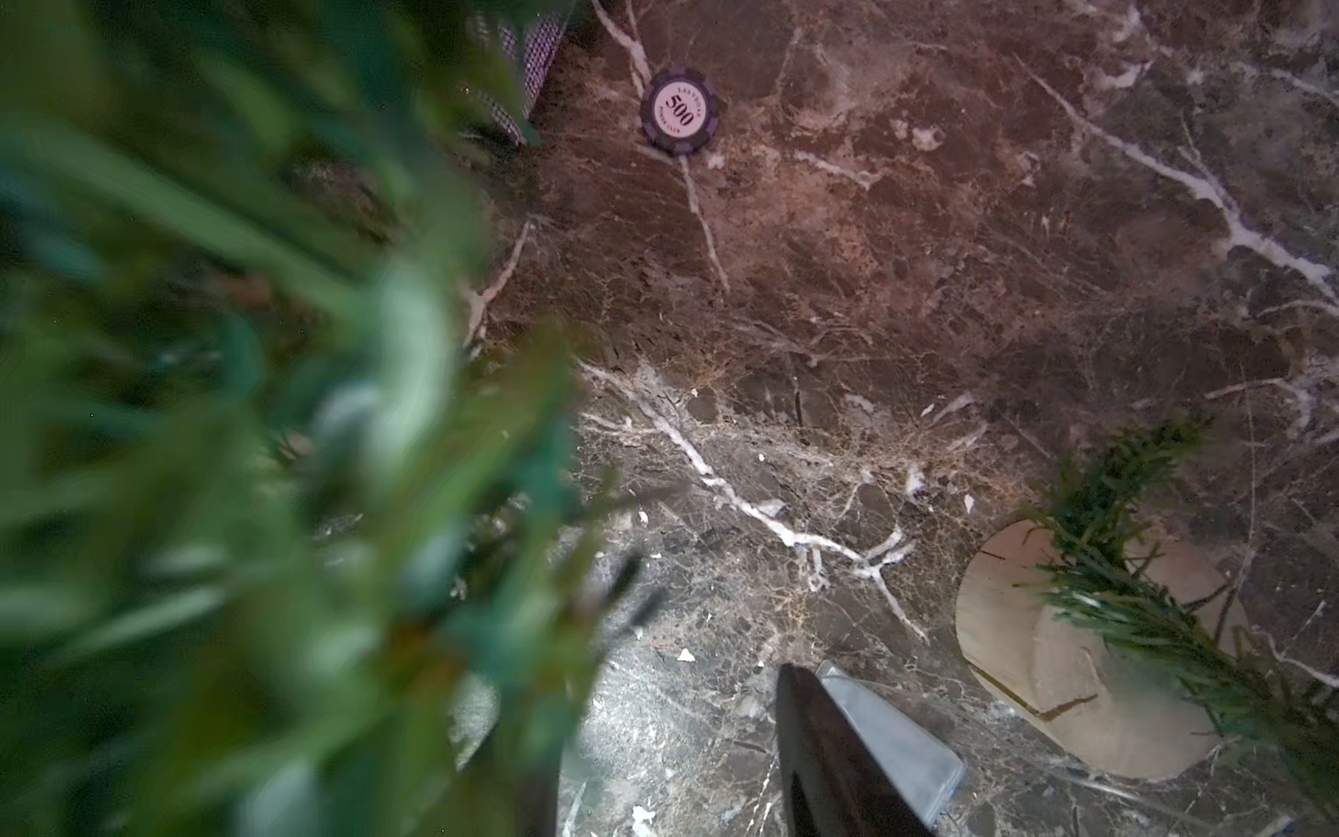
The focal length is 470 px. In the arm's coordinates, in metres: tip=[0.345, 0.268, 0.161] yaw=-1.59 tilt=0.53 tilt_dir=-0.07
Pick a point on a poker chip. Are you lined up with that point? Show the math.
Poker chip: at (681, 106)
Spot straight below the gripper: (658, 555)
Gap right in the picture ≈ 0.010 m
Gap up in the picture ≈ 0.214 m
Picture right, in the arm's axes = (cos(yaw), sin(yaw)) = (cos(-1.59), sin(-1.59)) = (-0.019, -1.000)
Picture up, in the arm's axes = (-sin(yaw), cos(yaw)) = (1.000, -0.019)
Move = gap right * picture right + gap up * picture up = 0.010 * (-0.019, -1.000) + 0.214 * (1.000, -0.019) = (0.214, -0.014) m
Goal = tip + move = (0.345, 0.268) + (0.214, -0.014) = (0.559, 0.254) m
Distance to move = sqrt(0.214^2 + (-0.014)^2) = 0.214 m
Lined up (within 0.02 m)? 0.214 >= 0.02, so no
